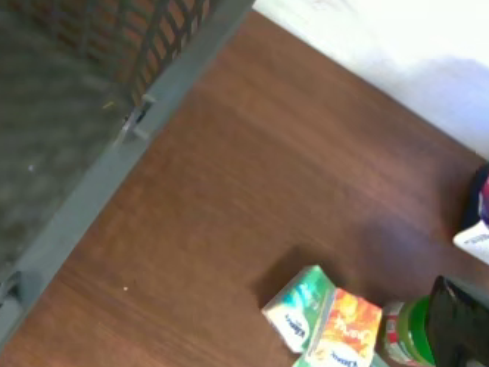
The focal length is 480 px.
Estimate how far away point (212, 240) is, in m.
0.51
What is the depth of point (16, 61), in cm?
49.9
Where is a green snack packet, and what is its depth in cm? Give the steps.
Pixel: (292, 311)
Opposite edges: (280, 332), (330, 282)
Size in the image = sqrt((330 - 280)**2 + (332 - 282)**2) = 71 px
Physical size ~ 7.2 cm
Distance from the camera = focal length * physical size / size in the image = 480 * 7.2 / 71 = 48.7 cm
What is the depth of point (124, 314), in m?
0.46
